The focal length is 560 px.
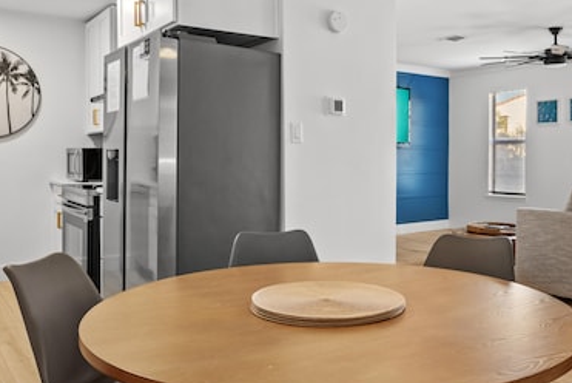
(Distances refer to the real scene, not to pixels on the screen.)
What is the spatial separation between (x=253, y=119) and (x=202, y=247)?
771mm

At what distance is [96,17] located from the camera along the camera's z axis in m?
5.18

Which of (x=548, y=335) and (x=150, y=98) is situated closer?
(x=548, y=335)

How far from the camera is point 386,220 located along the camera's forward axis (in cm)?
383

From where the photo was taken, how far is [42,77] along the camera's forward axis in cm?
529

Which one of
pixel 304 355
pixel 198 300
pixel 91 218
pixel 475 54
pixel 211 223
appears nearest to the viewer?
pixel 304 355

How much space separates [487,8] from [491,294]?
418cm

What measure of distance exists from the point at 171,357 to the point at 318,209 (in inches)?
96.7

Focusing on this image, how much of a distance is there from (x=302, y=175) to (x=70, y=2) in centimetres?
283

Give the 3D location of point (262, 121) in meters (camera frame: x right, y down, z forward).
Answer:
(-0.13, -0.41, 3.25)

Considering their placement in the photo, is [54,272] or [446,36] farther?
[446,36]

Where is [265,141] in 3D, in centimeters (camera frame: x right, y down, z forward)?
(-11, -29, 328)

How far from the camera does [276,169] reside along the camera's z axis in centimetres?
334

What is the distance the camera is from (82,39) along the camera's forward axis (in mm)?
5470

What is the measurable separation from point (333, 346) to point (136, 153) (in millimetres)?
2512

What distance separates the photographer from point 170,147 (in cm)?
300

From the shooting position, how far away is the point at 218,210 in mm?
3093

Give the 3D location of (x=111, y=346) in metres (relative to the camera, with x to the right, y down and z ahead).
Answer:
(-0.35, 0.31, 1.16)

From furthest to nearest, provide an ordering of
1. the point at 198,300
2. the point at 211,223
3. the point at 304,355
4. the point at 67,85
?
the point at 67,85, the point at 211,223, the point at 198,300, the point at 304,355

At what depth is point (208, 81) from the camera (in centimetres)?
304

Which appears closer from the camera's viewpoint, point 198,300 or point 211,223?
point 198,300

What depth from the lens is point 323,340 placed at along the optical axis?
119cm

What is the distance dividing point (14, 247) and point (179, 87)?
10.3 ft
